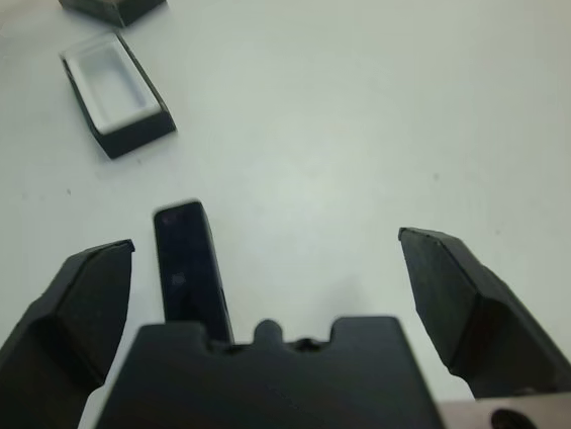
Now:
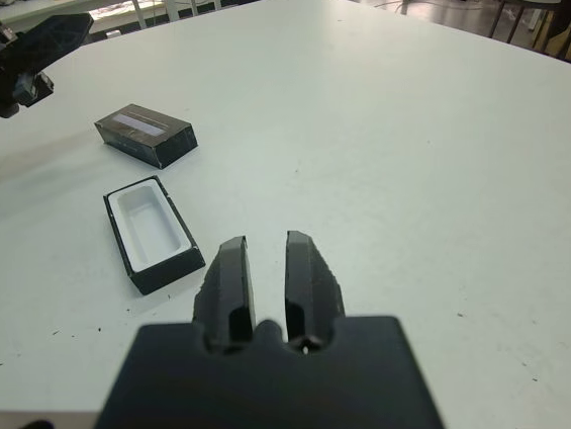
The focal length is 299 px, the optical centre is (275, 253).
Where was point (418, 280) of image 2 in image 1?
[399, 146]
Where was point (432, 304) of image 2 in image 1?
[409, 168]
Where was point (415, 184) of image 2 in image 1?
[411, 49]
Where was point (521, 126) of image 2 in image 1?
out of view
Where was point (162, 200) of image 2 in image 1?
[124, 57]
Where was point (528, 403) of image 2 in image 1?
[487, 254]
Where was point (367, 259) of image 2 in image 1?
[349, 125]
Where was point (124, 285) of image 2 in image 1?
[90, 147]
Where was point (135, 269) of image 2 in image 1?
[100, 129]
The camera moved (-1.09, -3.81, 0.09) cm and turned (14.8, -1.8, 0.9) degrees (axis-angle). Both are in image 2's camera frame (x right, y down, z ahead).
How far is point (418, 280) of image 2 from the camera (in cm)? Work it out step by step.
Same point in image 1: (399, 146)
Lens distortion: small
With the camera's turn undone = (399, 146) rotated by (-14.8, 1.8, -0.9) degrees = (402, 225)
Shift in y = 225 − 280 = -55 px
Pixels from centre = 225 − 253 = -28 px
Depth = (focal length × move down − pixels from centre × move ahead) / shift = (299 × (-3.81) − (-28) × 0.09) / (-55) = (-1139.19 − (-2.52)) / (-55) = -1136.67 / (-55) = 20.7 cm
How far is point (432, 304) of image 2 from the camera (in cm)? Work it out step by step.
Same point in image 1: (409, 168)
Lens distortion: small
With the camera's turn undone = (409, 168) rotated by (-14.8, 1.8, -0.9) degrees = (414, 245)
Shift in y = 245 − 304 = -59 px
Pixels from centre = 245 − 253 = -8 px
Depth = (focal length × move down − pixels from centre × move ahead) / shift = (299 × (-3.81) − (-8) × 0.09) / (-59) = (-1139.19 − (-0.72)) / (-59) = -1138.47 / (-59) = 19.3 cm
